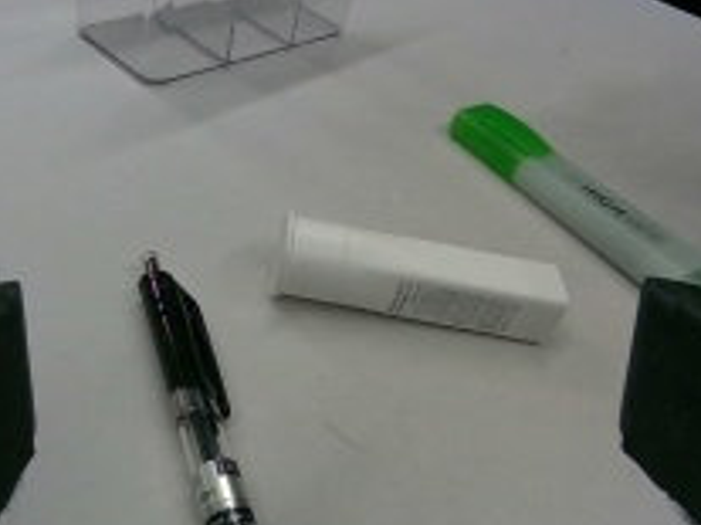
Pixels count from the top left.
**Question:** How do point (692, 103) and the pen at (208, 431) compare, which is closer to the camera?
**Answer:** the pen at (208, 431)

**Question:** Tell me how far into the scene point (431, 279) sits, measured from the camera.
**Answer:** around 22.2 centimetres

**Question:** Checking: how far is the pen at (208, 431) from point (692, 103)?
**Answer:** around 35.7 centimetres

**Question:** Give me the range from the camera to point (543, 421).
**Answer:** around 22.0 centimetres

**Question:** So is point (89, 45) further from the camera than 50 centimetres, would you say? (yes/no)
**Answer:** no

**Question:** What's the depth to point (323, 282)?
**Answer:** around 21.9 centimetres

